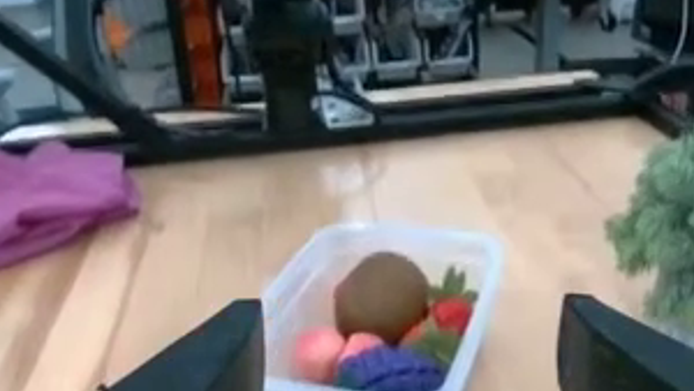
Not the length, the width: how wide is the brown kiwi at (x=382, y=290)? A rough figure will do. 59 mm
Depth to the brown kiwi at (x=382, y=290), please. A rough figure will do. 432 mm
